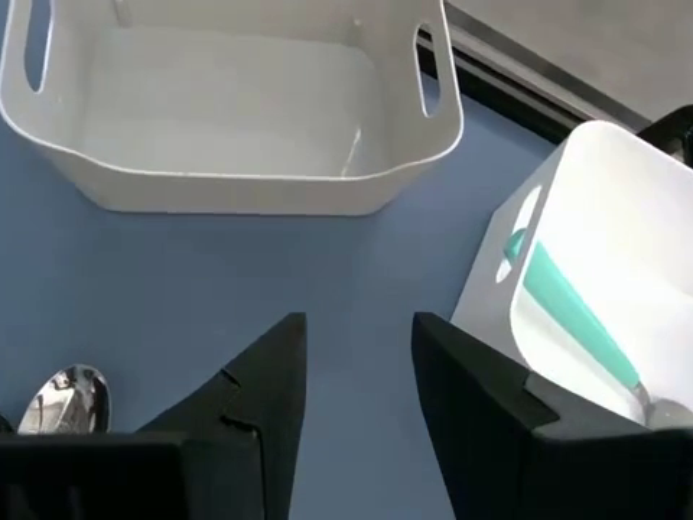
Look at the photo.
The TCP, moving up or down in the tool frame to center on the white bin near (215, 106), needs to go 42mm up.
The gripper is lined up with the spoon near (71, 403) once it moves 125mm left and 77mm down.
With the gripper as reference, the white bin near (215, 106) sits to the left.
Distance from the fingertips to the teal handle near (549, 286): 165mm.
To be level with the spoon near (71, 403), the gripper must still advance 75mm.
